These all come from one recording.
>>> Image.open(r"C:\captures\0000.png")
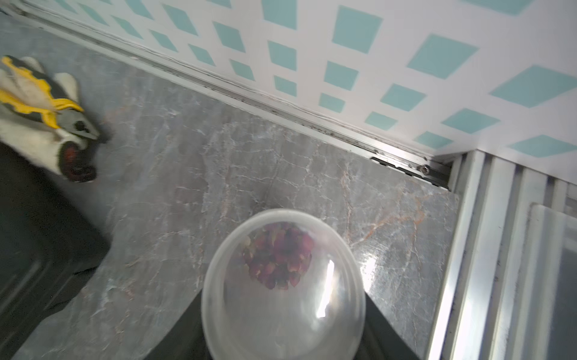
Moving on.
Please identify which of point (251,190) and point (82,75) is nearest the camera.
Point (251,190).
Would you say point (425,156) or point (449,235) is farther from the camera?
Point (425,156).
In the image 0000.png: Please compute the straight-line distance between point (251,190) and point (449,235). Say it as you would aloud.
Twenty centimetres.
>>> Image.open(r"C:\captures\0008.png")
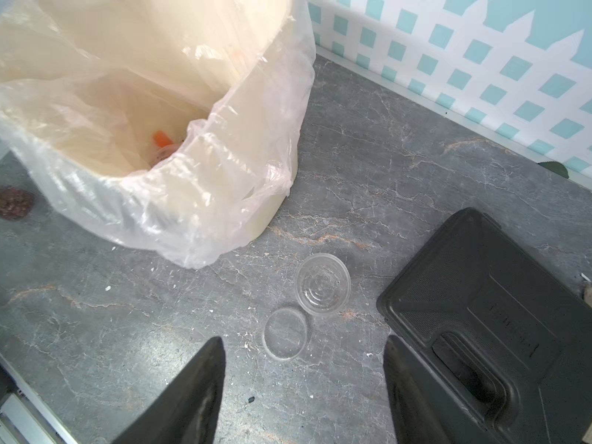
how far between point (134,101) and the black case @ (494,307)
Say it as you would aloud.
Forty-eight centimetres.
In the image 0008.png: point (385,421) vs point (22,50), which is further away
Point (385,421).
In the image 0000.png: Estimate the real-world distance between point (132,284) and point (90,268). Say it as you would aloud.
Four centimetres.
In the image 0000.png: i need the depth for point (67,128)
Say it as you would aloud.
Twenty-two centimetres.
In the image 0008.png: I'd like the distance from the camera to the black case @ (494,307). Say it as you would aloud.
Thirty centimetres.
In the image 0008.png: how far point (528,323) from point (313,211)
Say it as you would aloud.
Thirty-one centimetres.
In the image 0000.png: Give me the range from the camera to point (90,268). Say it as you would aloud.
Nineteen centimetres.
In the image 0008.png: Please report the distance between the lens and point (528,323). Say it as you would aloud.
Twenty-nine centimetres.
